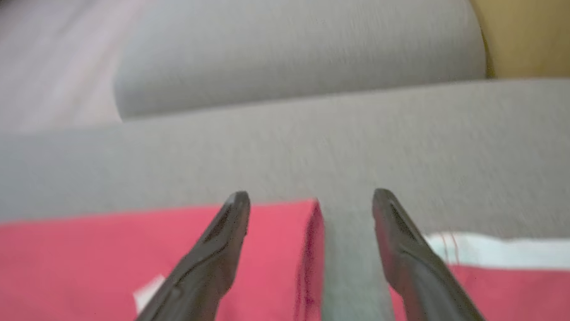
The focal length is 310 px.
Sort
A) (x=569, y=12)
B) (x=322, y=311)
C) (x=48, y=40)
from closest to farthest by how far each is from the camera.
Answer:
(x=322, y=311)
(x=569, y=12)
(x=48, y=40)

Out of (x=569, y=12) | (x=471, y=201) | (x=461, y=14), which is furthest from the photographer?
(x=461, y=14)

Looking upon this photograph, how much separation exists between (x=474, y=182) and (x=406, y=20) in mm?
271

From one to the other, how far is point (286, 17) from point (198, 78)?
5.77 inches

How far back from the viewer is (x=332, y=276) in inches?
7.04

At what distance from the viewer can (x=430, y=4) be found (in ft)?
1.330

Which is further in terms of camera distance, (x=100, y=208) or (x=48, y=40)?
(x=48, y=40)

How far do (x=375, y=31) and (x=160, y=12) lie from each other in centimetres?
35.7

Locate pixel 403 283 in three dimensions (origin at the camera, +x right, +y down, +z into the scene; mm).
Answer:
(30, 32, 76)

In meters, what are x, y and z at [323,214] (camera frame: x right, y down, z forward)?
(0.026, 0.037, 0.208)

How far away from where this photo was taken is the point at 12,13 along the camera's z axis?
1882 mm

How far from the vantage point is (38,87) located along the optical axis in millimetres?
1237

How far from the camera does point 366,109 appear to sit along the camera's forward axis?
285 mm

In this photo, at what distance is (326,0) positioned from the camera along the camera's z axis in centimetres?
43.7

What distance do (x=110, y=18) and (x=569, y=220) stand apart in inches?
69.96

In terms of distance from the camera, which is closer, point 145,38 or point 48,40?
point 145,38

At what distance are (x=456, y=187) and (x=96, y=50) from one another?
1493 millimetres

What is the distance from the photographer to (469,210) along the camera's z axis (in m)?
0.190

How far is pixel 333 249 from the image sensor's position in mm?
190

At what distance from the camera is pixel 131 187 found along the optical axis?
0.866 feet

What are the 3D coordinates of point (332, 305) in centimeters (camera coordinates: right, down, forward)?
(2.7, 8.1, 16.9)

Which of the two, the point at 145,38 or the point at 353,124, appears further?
the point at 145,38
